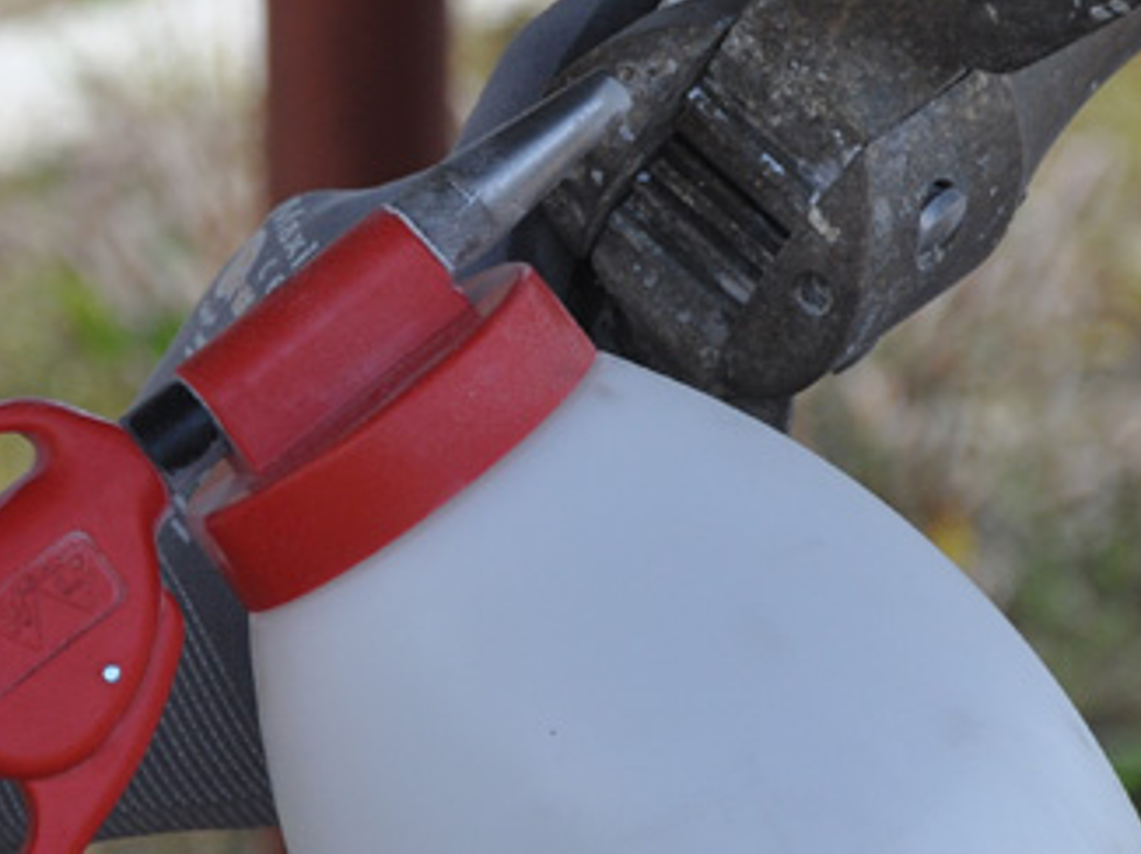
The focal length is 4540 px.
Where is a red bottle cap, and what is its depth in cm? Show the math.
Position in the image: (404, 449)
Endpoints: (229, 579), (572, 320)
Apparent size = sqrt((572 - 229)^2 + (579 - 320)^2) = 430 px
Actual size ≈ 6.3 cm
Distance from the camera = focal length * actual size / apparent size = 4540 * 6.3 / 430 = 66.5 cm
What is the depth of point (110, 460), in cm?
66.6
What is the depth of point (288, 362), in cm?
66.9
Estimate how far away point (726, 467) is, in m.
0.679
